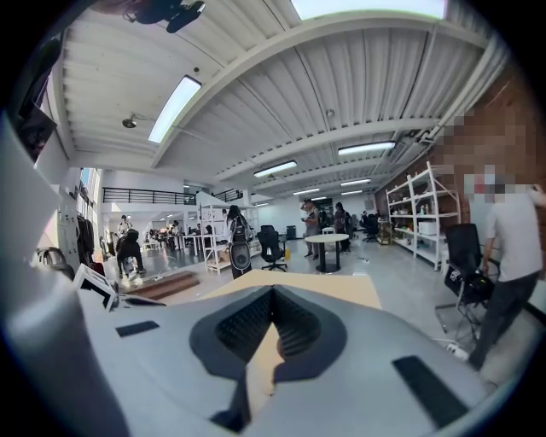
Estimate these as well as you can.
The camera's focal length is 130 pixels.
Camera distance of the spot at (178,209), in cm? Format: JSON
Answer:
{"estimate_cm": 508.3}
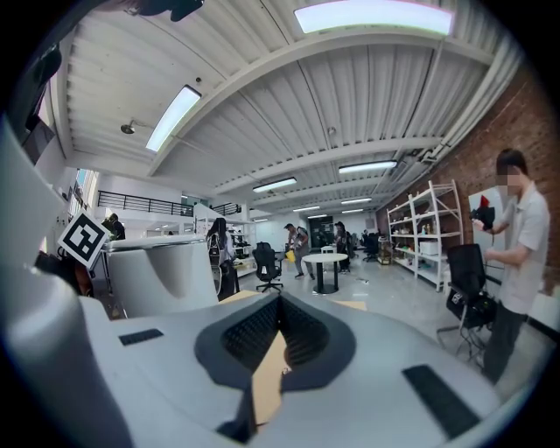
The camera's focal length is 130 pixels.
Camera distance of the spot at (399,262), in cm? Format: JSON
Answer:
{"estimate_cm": 299.2}
